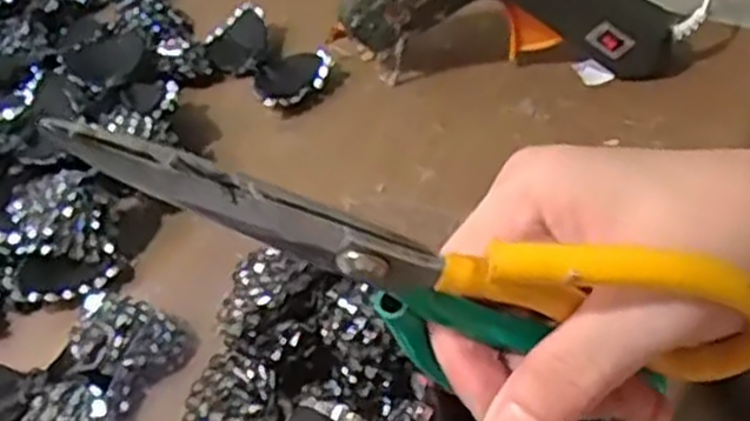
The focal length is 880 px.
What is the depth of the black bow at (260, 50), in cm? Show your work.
Endpoints: (218, 27), (319, 95)
Physical size ≈ 8.1 cm
Size in pixels = √((319 − 218)² + (95 − 27)²) = 122 px
Depth = focal length × physical size / size in pixels = 880 × 8.1 / 122 = 58.4 cm
